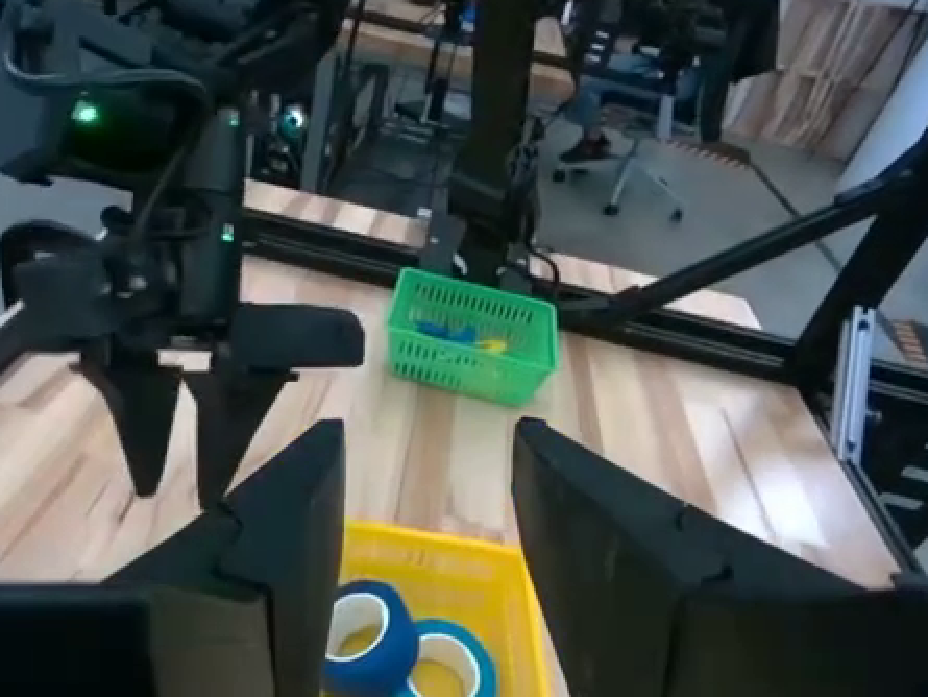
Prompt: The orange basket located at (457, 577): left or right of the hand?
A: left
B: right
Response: B: right

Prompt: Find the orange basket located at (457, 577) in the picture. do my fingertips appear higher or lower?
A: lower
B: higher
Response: B: higher

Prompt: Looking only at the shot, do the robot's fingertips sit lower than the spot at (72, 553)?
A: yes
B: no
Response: B: no

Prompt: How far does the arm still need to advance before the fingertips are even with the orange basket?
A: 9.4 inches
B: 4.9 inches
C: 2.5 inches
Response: A: 9.4 inches

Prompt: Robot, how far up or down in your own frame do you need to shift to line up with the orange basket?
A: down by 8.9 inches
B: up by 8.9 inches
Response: A: down by 8.9 inches

